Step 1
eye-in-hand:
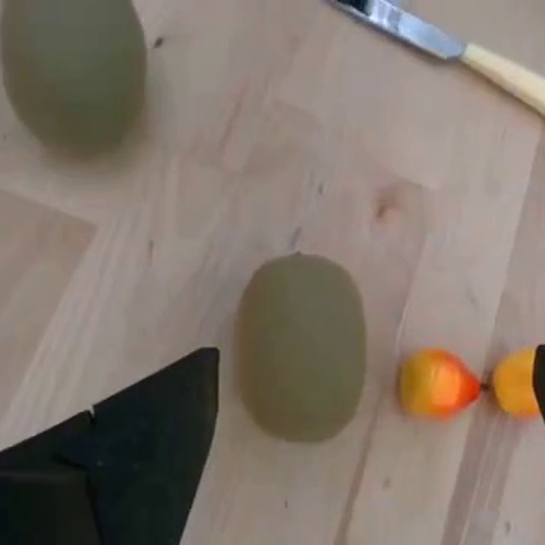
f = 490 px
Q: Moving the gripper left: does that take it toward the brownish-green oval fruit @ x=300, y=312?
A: yes
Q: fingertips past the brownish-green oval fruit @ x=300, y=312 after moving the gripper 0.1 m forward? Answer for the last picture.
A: yes
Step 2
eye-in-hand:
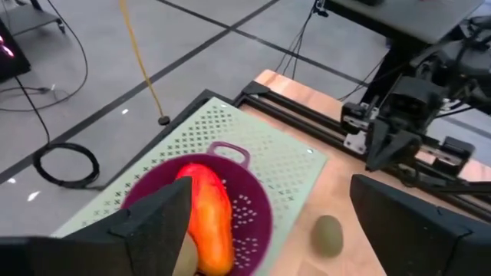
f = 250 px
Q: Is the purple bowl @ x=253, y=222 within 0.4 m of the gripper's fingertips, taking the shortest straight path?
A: yes
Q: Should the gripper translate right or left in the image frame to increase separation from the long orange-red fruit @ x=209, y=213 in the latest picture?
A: right
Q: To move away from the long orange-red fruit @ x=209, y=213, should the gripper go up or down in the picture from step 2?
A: up
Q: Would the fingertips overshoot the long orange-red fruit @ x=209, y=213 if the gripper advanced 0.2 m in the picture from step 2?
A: yes
